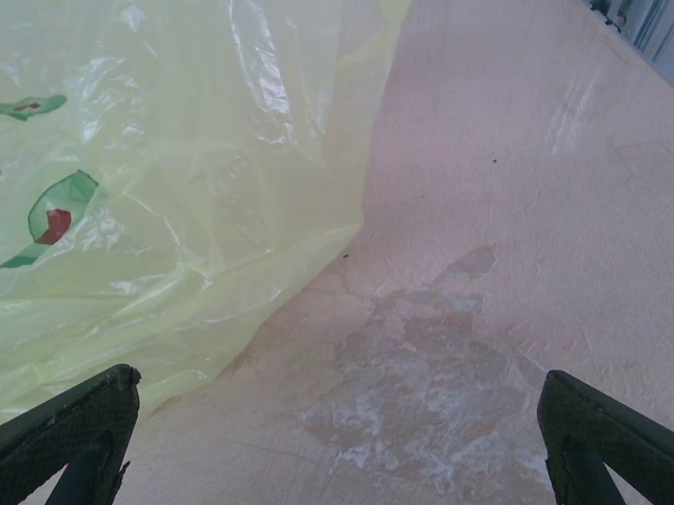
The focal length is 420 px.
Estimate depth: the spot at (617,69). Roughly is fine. 11 inches.
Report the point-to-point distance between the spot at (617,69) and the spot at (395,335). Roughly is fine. 10 inches.
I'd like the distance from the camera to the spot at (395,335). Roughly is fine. 7 inches.
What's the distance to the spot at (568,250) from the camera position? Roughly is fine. 8 inches.
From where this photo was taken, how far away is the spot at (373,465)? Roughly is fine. 6 inches.
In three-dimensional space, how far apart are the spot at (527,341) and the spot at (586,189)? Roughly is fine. 4 inches.
